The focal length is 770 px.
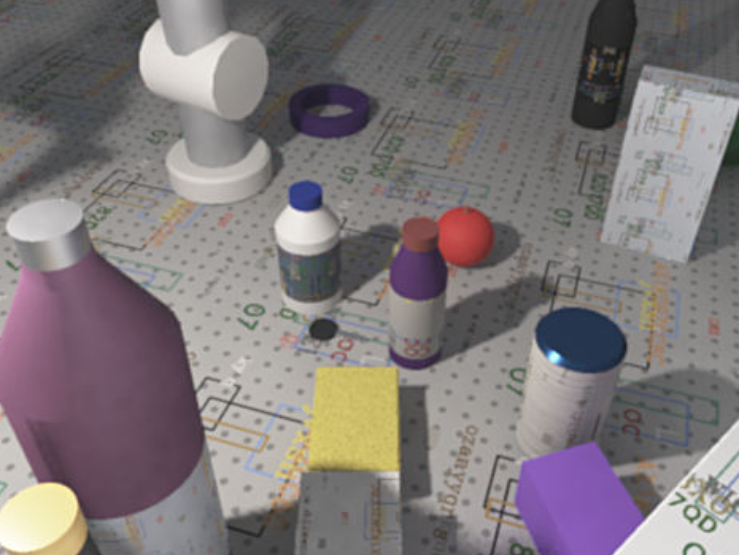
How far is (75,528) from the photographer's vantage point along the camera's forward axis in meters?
0.31

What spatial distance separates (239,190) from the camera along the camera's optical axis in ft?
2.83

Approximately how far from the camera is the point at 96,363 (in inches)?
13.54

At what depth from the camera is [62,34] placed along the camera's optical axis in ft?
4.00

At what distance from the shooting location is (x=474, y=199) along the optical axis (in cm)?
87.9

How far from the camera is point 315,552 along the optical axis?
0.48m

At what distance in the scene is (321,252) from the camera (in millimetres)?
689

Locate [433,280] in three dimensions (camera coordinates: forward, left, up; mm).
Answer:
(616, -52, -2)

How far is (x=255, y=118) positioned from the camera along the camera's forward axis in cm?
102.0

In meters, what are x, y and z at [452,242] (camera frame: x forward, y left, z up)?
(0.752, -0.082, 0.035)

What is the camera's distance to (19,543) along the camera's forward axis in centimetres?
30.4
